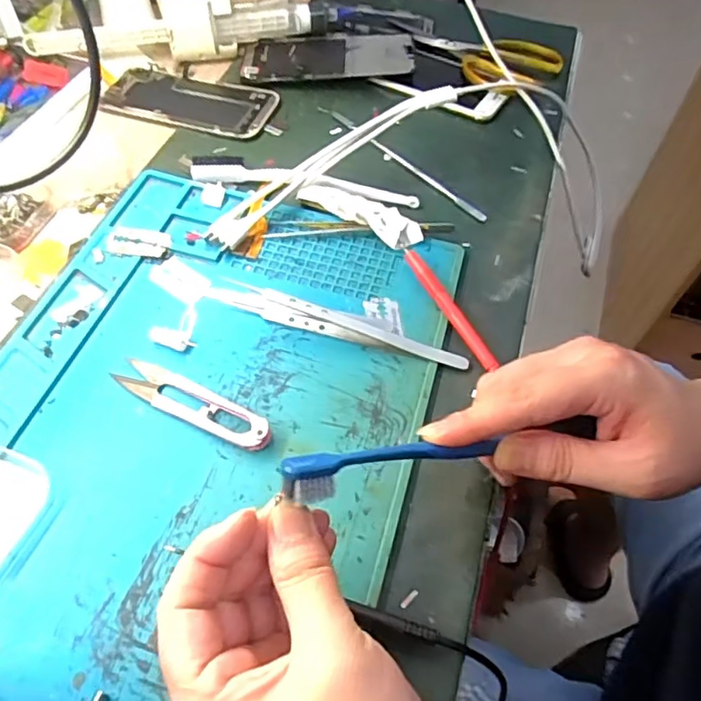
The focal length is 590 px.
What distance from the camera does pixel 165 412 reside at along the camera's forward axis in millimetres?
328

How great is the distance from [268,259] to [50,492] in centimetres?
19.5

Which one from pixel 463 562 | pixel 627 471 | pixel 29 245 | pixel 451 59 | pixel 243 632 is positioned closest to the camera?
pixel 243 632

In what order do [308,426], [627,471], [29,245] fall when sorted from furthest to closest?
[29,245] → [308,426] → [627,471]

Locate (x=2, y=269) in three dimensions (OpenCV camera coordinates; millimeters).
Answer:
(-230, -54, 389)

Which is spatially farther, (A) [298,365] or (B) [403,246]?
(B) [403,246]

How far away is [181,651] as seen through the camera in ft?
0.667

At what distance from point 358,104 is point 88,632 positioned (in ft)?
1.461

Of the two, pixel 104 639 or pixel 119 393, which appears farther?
pixel 119 393

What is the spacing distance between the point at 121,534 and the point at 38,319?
153 millimetres

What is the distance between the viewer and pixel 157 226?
0.412 meters

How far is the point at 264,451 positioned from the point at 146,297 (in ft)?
0.442

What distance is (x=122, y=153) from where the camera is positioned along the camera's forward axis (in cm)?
45.6

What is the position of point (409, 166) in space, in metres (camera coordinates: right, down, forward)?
(0.046, -0.145, 0.462)

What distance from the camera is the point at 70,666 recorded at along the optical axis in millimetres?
257

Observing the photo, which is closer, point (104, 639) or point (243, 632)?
point (243, 632)

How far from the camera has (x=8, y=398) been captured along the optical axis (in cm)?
32.9

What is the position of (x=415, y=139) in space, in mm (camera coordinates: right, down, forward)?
(53, -174, 483)

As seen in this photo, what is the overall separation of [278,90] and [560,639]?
0.948 metres

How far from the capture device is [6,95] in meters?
0.496

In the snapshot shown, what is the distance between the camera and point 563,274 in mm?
1322

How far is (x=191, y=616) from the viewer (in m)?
0.210

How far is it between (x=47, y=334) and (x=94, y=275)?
1.97 inches
